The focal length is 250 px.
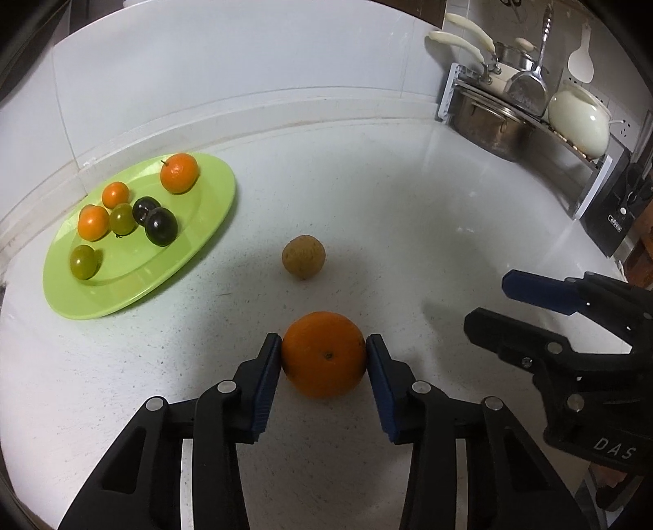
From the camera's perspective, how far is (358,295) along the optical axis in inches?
6.35

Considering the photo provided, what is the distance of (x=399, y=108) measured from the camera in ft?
1.359

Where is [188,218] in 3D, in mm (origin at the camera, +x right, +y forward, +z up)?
(-113, 184, 48)

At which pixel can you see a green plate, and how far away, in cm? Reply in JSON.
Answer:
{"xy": [204, 228], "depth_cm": 16.4}

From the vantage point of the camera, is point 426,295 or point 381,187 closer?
point 426,295

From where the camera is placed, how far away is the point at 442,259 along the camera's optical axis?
18.8 centimetres

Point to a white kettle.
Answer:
[580,118]

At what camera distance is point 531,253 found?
21.1 centimetres

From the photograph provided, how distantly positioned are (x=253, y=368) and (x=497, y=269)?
0.700 ft

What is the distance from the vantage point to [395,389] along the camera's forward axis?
7.8 cm

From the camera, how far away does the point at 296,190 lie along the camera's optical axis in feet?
0.749

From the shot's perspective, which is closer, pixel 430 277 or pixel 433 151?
pixel 430 277

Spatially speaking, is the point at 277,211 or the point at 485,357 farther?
the point at 277,211

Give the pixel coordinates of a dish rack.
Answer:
[592, 182]

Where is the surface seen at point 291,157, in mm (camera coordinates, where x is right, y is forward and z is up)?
(-38, 271, 140)

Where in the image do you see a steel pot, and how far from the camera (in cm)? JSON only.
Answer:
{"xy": [490, 122], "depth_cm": 36.0}

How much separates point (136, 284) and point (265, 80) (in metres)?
0.320

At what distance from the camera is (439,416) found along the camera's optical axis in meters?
0.061

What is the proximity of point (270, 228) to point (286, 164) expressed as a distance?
0.110 m

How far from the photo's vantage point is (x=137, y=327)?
0.131 metres

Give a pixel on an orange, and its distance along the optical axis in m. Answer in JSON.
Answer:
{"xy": [323, 354], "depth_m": 0.100}

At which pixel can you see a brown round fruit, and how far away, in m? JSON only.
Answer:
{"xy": [303, 257], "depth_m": 0.151}

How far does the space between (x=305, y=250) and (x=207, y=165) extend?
0.160 metres
